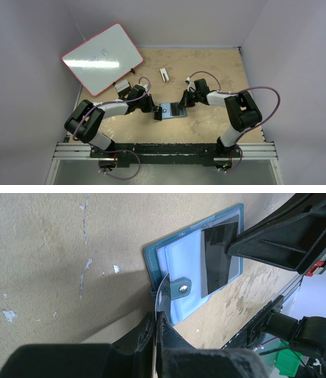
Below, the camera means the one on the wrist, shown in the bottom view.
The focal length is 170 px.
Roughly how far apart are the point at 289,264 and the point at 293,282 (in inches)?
18.03

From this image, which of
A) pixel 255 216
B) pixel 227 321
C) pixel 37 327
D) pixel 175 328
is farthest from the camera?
pixel 227 321

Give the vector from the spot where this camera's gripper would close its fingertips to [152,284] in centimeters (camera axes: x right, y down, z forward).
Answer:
(-0.4, -2.7, 1.0)

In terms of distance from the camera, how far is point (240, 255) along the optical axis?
202mm

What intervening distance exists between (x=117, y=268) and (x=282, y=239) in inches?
7.00

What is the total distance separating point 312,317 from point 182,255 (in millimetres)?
400

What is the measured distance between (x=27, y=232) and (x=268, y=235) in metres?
0.213

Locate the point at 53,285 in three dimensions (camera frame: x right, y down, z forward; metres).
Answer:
(-0.073, -0.001, 0.107)

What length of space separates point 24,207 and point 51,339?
85 mm

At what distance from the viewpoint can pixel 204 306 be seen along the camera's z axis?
0.238 metres

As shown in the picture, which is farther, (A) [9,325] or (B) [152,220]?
(B) [152,220]

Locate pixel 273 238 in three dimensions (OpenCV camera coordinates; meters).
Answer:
(0.120, -0.054, 0.182)

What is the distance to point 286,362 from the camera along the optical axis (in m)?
0.766

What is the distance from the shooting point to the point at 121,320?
15.1cm

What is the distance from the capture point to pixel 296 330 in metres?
0.381

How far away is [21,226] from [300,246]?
24.0cm

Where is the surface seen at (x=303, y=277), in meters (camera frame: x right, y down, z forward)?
(0.505, -0.036, 0.597)

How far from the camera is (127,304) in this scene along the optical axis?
0.149m

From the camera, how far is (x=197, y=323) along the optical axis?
239mm

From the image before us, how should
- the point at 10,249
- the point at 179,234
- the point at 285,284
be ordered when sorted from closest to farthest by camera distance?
the point at 10,249 < the point at 179,234 < the point at 285,284

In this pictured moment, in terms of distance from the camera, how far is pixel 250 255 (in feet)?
0.657

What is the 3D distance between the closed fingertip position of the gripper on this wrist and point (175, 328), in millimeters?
70

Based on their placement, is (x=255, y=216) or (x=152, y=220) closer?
(x=152, y=220)

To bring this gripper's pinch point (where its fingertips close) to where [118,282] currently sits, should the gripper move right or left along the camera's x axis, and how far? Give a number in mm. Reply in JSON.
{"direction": "left", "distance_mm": 31}

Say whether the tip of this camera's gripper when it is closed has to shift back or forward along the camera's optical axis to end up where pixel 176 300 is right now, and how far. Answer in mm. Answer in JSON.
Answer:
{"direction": "forward", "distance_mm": 30}

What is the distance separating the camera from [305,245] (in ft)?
0.564

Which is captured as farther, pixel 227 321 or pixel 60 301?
pixel 227 321
